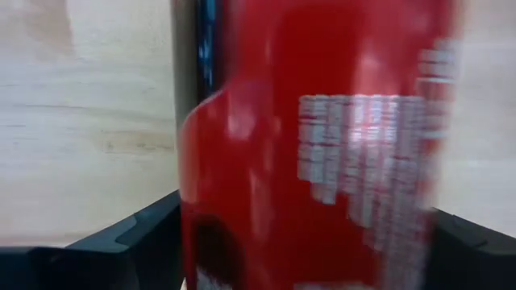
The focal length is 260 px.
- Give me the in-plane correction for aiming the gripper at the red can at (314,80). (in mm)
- right: 1mm, up: 50mm
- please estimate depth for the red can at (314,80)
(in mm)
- 54mm
